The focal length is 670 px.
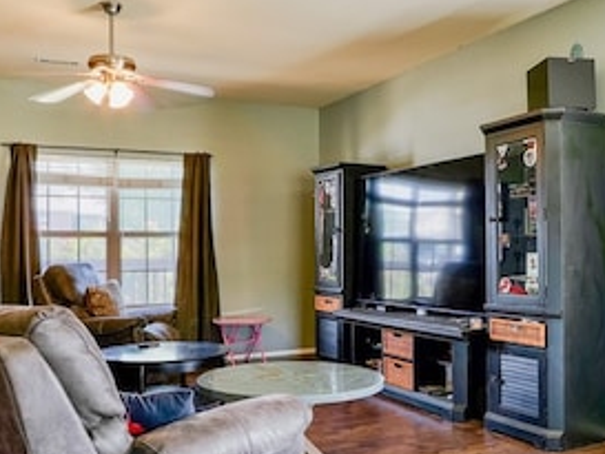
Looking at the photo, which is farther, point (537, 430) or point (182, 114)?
point (182, 114)

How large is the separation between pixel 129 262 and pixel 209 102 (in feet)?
5.91

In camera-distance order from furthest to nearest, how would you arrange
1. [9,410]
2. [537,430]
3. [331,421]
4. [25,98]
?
[25,98] > [331,421] > [537,430] > [9,410]

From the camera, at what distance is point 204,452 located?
1929 millimetres

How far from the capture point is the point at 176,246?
272 inches

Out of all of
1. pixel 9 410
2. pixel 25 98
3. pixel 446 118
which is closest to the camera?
pixel 9 410

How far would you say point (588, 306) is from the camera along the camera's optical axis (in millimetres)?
3691

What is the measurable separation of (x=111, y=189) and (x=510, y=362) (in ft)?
14.2

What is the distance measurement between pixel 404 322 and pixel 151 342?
1.82 m

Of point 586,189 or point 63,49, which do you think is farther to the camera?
point 63,49

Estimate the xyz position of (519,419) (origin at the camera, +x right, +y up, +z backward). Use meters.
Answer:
(1.29, -1.14, -3.80)

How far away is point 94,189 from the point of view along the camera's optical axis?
261 inches

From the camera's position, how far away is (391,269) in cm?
545

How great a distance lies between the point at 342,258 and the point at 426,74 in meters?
1.76

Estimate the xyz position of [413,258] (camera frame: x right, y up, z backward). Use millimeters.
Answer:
(878, -246, -5143)

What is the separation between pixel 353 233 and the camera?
6042mm

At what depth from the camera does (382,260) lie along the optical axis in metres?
5.59

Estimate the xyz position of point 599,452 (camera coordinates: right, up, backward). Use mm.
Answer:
(1647, -1252, -3510)

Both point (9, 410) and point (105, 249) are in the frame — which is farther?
point (105, 249)

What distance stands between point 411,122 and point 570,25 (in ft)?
6.18

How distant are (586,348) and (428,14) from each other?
7.82ft

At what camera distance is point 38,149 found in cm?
641

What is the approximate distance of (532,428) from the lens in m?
3.68
